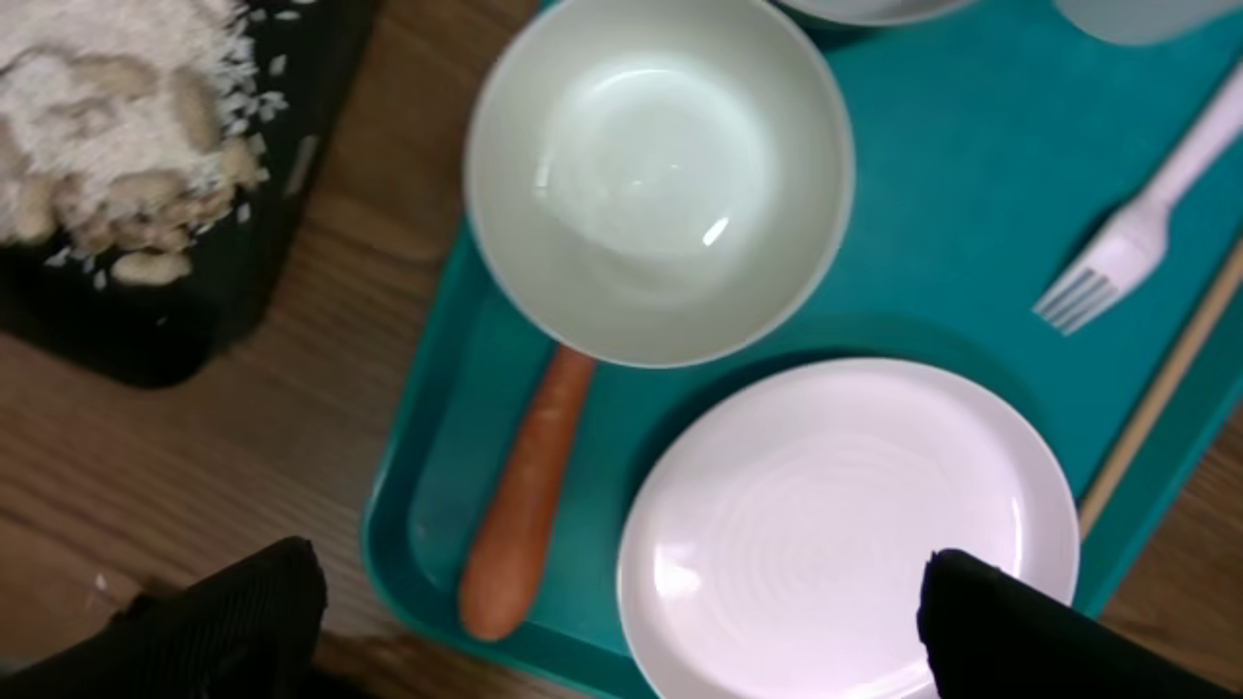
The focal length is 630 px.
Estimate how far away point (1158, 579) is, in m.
0.28
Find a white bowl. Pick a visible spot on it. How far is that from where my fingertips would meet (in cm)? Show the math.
Where the fingertips would meet: at (616, 574), depth ≈ 9.5 cm
White bowl: at (663, 148), depth ≈ 23.5 cm
Ahead = object depth - fingertip depth = 23.5 - 9.5 = 14.0 cm
Right of the fingertips ≈ 1.6 cm
Down from the fingertips ≈ -10.9 cm
Distance = √(ahead² + right² + down²) = √(14.0² + 1.6² + (-10.9)²) = 17.8 cm
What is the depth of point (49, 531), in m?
0.28
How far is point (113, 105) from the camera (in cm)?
22.3
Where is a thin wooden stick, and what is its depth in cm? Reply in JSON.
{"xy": [1146, 414], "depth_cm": 25.6}
